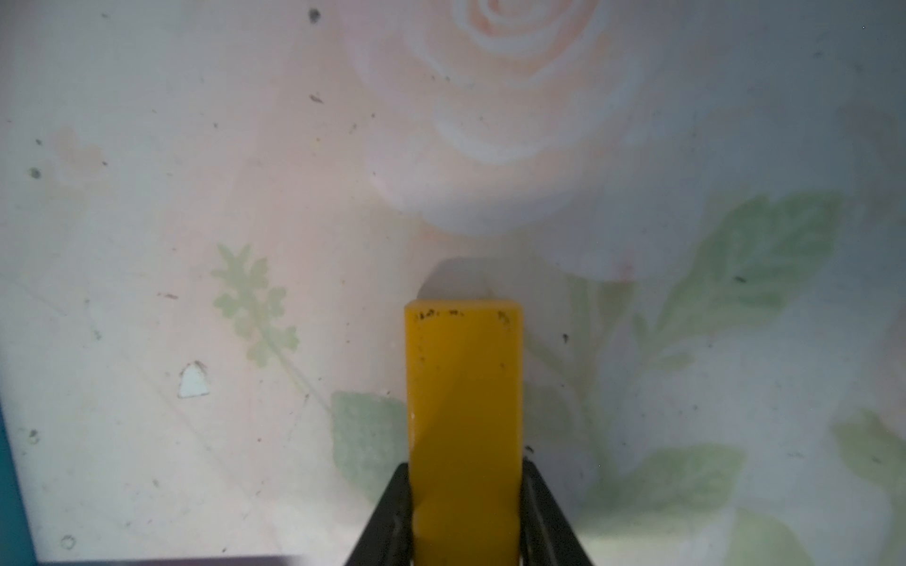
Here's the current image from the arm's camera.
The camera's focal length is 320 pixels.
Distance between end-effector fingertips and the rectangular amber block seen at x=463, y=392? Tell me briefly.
3.3 cm, roughly.
